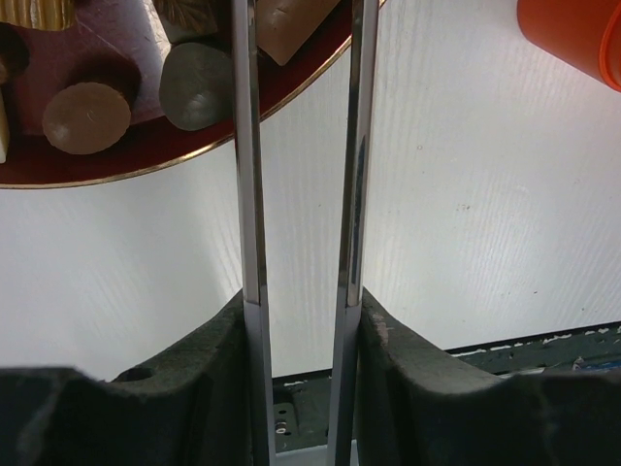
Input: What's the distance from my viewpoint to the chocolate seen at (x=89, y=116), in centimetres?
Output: 15.3 centimeters
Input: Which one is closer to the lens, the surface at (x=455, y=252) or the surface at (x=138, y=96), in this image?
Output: the surface at (x=138, y=96)
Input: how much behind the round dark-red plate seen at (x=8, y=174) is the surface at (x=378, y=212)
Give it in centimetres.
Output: 7.0 centimeters
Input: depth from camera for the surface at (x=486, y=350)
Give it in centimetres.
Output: 33.8 centimeters
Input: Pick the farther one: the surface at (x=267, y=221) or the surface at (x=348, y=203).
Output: the surface at (x=267, y=221)
